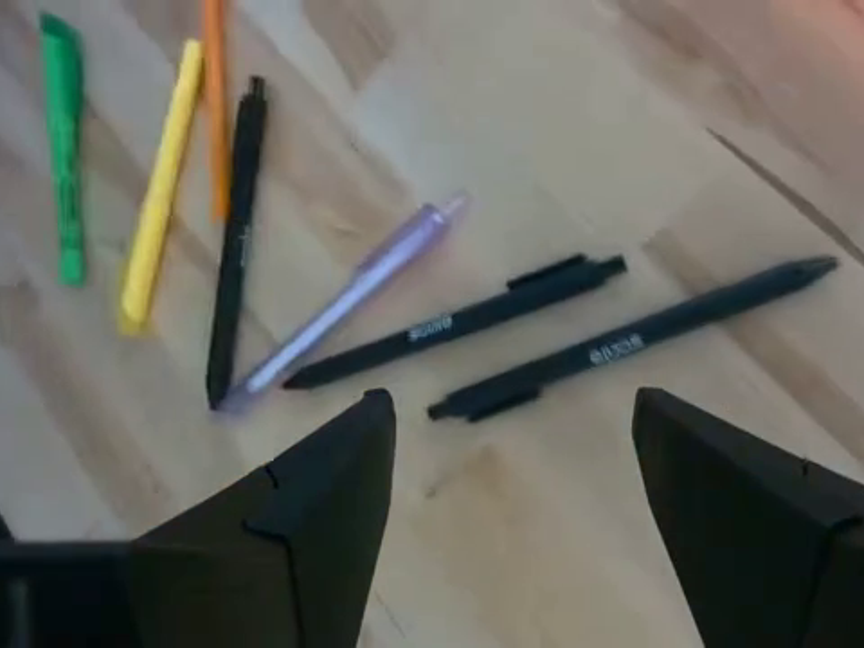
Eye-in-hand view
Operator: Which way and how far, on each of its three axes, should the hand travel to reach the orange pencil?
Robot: Left by 12.4cm, up by 1.3cm, forward by 16.6cm
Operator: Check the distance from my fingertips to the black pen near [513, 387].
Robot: 10.5cm
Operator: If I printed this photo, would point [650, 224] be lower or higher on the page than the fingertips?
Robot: Higher
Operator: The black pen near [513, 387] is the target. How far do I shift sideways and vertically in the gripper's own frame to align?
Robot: Right by 0.5cm, down by 4.1cm
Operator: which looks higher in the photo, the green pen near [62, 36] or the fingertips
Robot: The green pen near [62, 36]
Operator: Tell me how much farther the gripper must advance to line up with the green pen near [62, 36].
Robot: 21.9cm
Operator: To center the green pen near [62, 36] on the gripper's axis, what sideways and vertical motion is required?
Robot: Left by 21.2cm, up by 8.8cm
